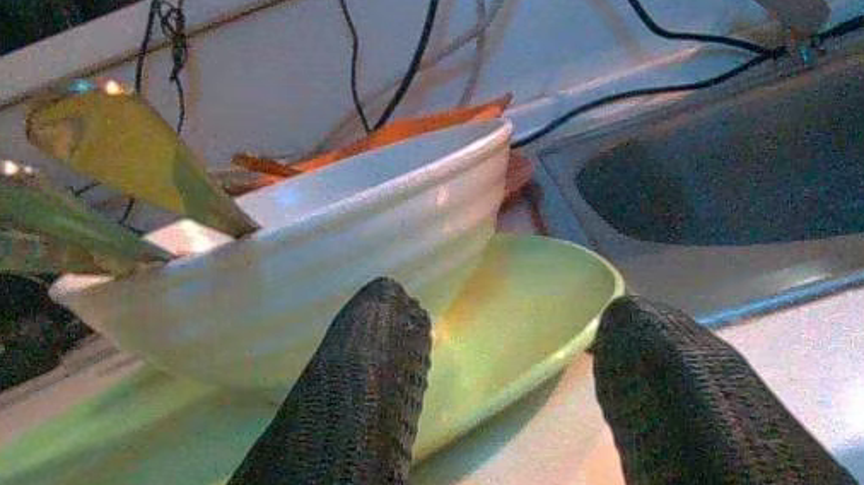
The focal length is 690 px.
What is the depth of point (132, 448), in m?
0.248
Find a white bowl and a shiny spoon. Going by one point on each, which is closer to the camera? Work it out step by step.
White bowl: pixel (234, 315), depth ≈ 18.1 cm
Shiny spoon: pixel (98, 130), depth ≈ 12.5 cm
Depths: 12.5 < 18.1
Closer to the camera: shiny spoon
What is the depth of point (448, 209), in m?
0.188
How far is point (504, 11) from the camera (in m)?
0.604
